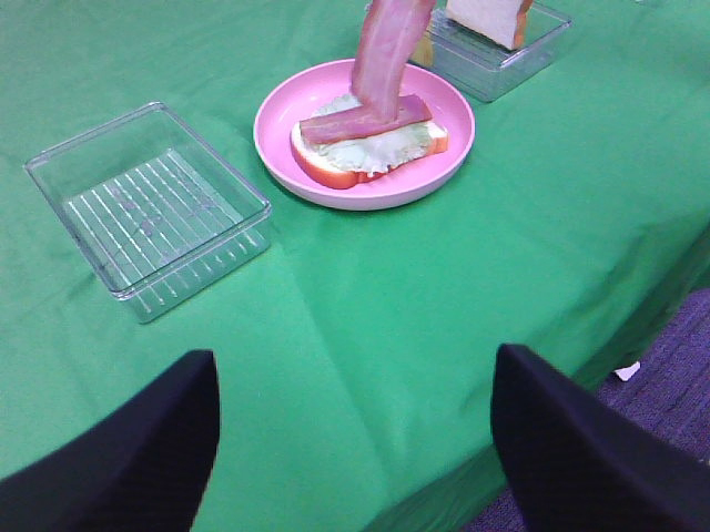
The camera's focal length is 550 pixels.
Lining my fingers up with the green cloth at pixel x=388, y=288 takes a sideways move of 33 mm to the right.
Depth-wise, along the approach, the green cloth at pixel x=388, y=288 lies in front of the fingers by 291 mm.
